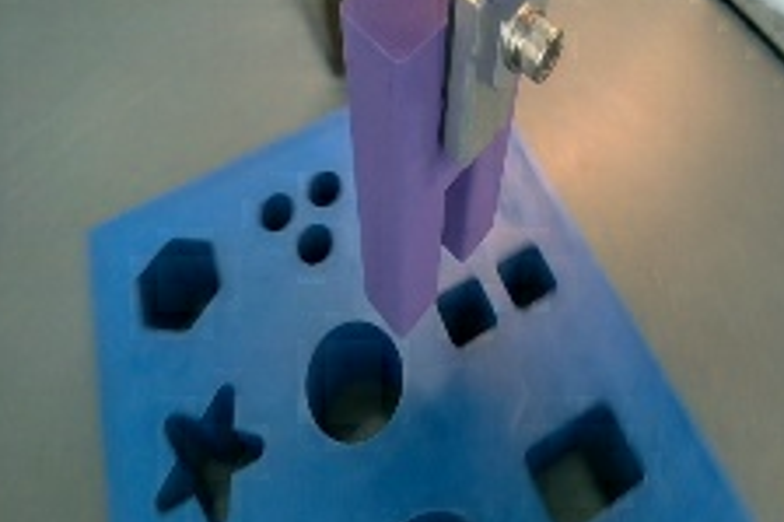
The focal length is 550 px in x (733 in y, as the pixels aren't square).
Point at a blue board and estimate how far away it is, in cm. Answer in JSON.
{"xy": [278, 453], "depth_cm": 22.7}
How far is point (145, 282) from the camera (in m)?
0.274
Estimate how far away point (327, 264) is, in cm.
26.9
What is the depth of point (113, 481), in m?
0.225
